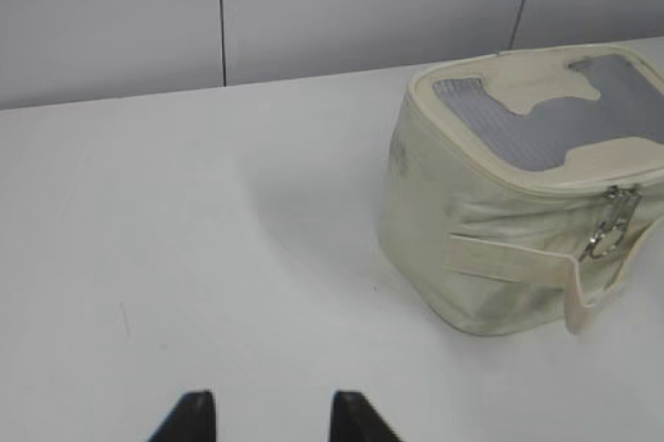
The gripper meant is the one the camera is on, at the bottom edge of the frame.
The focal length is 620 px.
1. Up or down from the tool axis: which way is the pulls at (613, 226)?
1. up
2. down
2. down
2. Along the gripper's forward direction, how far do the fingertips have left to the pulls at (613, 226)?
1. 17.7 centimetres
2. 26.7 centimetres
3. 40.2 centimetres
2. 26.7 centimetres
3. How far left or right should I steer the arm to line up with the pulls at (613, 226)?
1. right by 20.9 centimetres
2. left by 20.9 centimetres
1. right by 20.9 centimetres
